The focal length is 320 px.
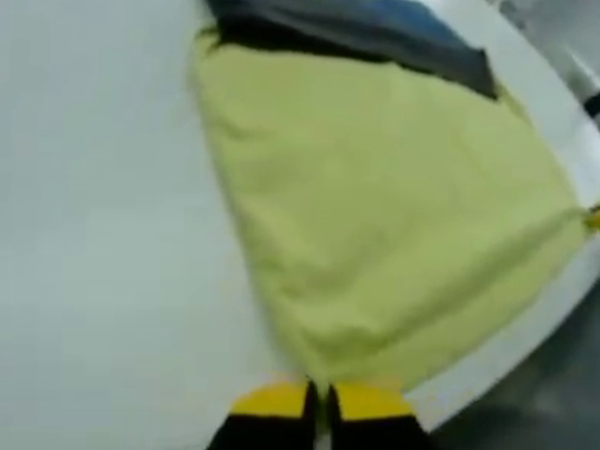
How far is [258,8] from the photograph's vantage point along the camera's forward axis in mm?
209

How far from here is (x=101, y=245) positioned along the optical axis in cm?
11.8

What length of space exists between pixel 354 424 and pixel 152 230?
108 mm

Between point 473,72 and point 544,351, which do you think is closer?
point 544,351

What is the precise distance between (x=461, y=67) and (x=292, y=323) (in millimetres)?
316

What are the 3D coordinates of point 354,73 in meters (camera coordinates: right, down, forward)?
(0.038, -0.110, 0.214)

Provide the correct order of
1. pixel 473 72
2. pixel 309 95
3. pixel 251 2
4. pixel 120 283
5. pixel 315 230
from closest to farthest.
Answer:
1. pixel 120 283
2. pixel 315 230
3. pixel 309 95
4. pixel 251 2
5. pixel 473 72

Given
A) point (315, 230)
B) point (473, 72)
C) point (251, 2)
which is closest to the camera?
point (315, 230)

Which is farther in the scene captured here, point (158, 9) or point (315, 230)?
point (158, 9)

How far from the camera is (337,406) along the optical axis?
0.094m

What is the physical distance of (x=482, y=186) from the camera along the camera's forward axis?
0.665 ft

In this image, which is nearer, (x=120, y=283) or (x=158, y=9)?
(x=120, y=283)

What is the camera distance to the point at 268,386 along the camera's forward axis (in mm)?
108

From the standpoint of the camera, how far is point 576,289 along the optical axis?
204mm

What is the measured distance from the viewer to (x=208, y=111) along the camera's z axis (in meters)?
0.163

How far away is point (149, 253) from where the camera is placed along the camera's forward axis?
0.123m

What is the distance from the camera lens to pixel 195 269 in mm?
126

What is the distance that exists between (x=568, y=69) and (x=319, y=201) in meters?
2.593

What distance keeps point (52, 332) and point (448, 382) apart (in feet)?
0.597

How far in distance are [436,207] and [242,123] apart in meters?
0.117

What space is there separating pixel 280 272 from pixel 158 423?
7.8 centimetres

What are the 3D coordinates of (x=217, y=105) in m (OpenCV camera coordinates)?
(-0.045, -0.065, 0.164)

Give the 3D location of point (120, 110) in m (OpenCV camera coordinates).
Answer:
(-0.098, -0.064, 0.150)
